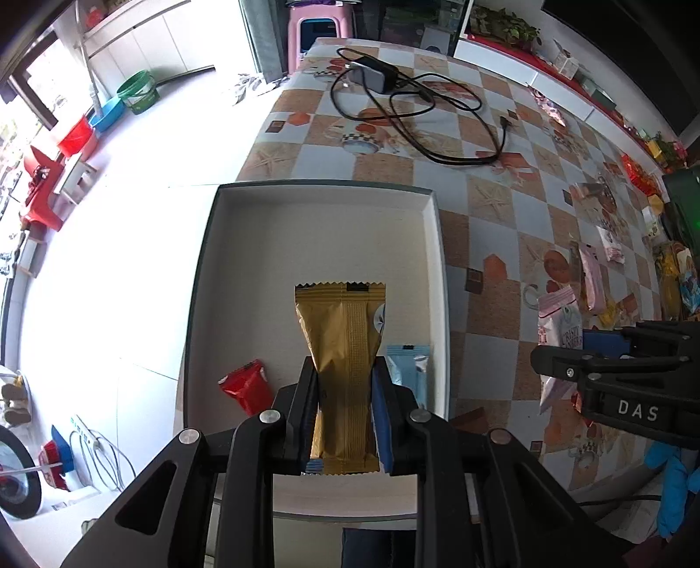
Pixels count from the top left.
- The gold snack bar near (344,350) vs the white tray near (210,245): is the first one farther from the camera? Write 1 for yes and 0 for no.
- 0
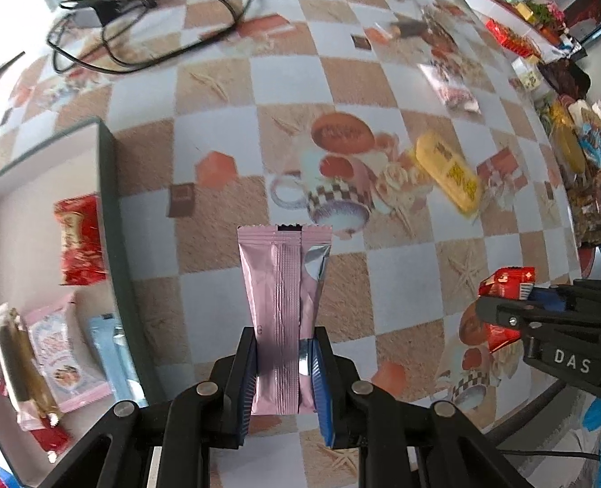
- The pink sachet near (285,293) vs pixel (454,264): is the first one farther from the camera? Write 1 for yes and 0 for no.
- 0
